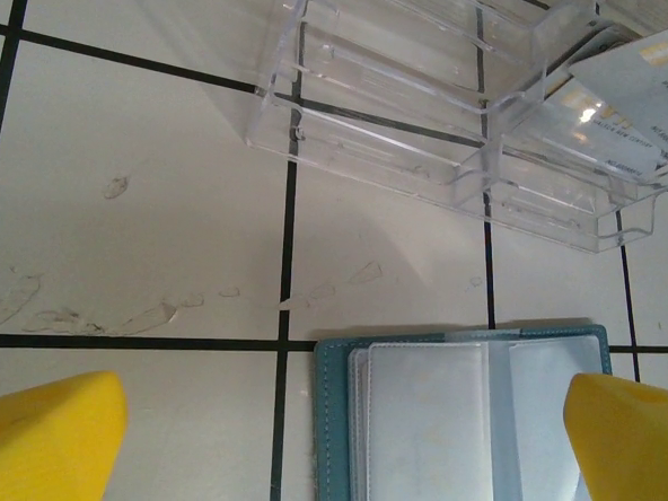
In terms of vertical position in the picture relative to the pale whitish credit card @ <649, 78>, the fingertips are further down.
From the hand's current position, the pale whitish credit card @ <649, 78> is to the right.
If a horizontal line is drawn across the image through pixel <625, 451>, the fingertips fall above it.
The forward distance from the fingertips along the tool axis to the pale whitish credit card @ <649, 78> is 0.111 m.
